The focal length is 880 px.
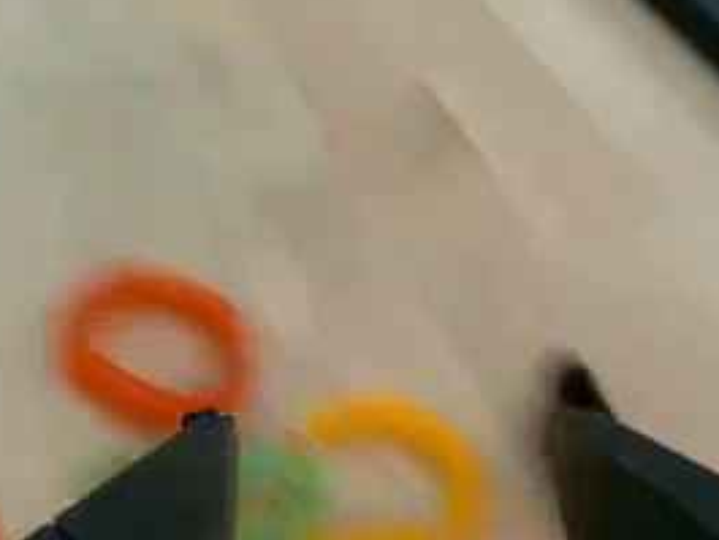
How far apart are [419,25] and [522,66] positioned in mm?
45

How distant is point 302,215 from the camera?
27.7cm

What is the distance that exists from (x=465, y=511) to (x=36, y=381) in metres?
0.115

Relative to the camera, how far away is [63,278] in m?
0.249

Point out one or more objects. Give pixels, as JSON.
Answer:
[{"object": "orange ring", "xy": [158, 343]}, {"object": "yellow ring", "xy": [378, 484]}]

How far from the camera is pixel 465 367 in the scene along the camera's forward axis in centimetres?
24.7

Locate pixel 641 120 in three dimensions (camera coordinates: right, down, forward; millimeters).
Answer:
(104, -55, 331)

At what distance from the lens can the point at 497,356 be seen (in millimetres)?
251

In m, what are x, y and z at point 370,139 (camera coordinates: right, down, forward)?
(0.003, -0.045, 0.306)

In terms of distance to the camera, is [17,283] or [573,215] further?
[573,215]

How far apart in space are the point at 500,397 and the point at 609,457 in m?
0.152

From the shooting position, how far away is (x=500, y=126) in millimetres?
319

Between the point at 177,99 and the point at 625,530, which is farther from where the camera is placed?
the point at 177,99

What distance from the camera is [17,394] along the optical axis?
0.728ft

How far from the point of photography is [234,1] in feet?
1.151

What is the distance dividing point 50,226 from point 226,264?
0.181 ft

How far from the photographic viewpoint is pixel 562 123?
324 mm

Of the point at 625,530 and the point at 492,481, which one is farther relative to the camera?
the point at 492,481
